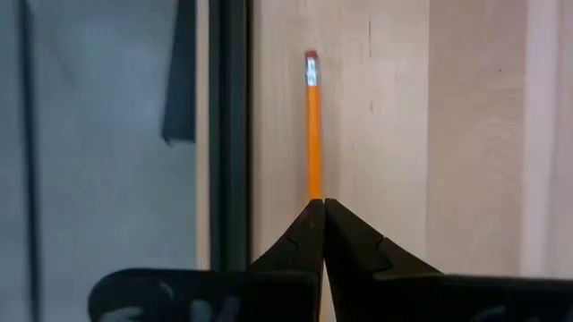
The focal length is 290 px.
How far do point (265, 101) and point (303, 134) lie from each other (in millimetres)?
30

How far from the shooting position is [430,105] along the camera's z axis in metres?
0.15

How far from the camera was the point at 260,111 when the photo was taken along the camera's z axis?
0.17 metres

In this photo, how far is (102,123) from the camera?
0.89 m

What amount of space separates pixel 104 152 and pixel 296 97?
92.1 centimetres

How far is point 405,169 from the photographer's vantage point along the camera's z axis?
0.515ft

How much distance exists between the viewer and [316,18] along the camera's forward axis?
164 millimetres

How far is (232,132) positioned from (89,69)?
98.4 centimetres

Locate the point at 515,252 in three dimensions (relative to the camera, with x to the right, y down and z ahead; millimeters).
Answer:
(117, 46, 148)

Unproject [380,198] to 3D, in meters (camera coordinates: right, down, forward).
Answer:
(0.050, 0.019, 0.159)

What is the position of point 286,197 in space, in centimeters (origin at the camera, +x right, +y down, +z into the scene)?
(-0.1, 1.9, 16.8)

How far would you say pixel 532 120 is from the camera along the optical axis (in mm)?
146

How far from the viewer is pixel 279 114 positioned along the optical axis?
0.551 feet

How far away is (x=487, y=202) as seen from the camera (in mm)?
150

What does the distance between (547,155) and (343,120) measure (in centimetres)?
10.4

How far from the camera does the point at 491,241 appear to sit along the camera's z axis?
5.90 inches

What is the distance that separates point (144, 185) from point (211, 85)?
32.19 inches

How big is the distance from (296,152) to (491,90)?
10.7 cm
